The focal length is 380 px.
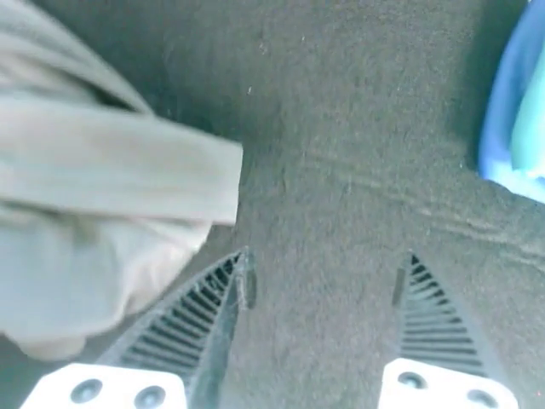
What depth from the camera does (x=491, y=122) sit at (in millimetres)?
212

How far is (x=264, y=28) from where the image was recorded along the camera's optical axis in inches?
8.57

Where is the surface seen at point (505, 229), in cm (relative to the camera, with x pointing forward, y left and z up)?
(22.1, -12.8, -1.4)

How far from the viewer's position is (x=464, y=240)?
219 mm

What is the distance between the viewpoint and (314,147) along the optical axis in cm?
21.6

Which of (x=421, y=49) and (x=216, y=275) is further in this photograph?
(x=421, y=49)

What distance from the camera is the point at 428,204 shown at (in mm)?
219

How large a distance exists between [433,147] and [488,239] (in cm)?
6.1

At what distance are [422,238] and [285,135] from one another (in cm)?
9.7

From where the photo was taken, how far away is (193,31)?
215 mm

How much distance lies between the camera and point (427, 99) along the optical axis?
0.728 ft

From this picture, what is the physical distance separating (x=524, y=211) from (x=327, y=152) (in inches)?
4.71

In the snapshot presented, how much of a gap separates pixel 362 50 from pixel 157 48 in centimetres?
11.5

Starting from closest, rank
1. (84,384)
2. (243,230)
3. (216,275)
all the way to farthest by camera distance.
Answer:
(84,384), (216,275), (243,230)

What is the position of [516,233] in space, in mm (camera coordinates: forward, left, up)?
(221, -134, -17)

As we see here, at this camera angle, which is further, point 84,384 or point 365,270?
point 365,270

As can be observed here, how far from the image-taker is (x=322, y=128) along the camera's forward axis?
0.217 metres

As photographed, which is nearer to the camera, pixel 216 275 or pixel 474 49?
pixel 216 275

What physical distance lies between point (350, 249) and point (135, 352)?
0.508 ft

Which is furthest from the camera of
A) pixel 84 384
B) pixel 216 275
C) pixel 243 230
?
pixel 243 230

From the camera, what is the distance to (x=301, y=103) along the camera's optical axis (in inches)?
8.53

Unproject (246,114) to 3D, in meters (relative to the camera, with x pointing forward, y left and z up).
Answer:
(0.214, 0.020, 0.050)
